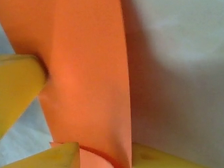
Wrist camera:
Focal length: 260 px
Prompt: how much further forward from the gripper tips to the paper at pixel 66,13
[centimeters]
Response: 3.0 cm

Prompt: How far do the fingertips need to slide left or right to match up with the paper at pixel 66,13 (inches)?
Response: Left by 0.5 in

